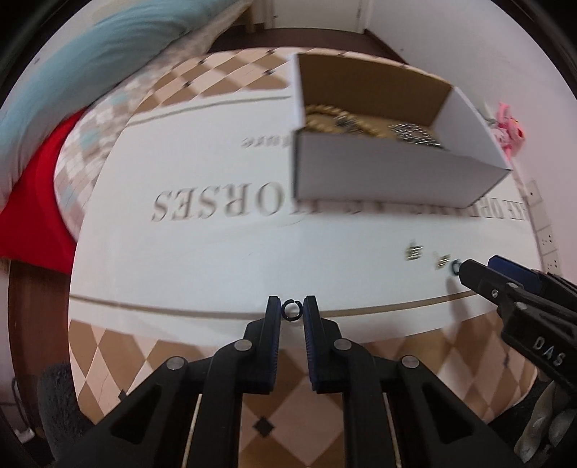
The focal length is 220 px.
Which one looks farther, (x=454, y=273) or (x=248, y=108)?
(x=248, y=108)

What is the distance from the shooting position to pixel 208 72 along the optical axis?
24.5cm

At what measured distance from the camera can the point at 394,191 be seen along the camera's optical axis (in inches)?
6.03

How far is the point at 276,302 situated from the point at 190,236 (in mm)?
90

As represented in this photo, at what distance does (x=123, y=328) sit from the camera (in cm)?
13.2

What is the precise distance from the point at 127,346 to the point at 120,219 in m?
0.116

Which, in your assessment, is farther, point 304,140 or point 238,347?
point 304,140

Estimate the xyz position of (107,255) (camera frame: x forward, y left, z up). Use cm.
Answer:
(15.2, 16.8, -1.0)

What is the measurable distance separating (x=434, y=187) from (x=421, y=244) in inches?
1.88

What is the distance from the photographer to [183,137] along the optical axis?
0.195 metres

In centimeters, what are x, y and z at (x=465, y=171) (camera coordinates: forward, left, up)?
(11.7, -12.7, 5.3)

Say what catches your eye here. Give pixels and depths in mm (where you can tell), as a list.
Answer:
- box [379,176]: 136 mm
- small dark ring [290,310]

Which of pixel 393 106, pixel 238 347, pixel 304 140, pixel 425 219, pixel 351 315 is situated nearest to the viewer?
pixel 238 347

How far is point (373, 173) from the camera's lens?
134mm

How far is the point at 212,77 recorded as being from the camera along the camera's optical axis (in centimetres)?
23.8

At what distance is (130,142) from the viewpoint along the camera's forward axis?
0.199 metres

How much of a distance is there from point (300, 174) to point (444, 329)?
161 mm

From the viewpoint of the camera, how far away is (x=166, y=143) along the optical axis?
0.634 ft
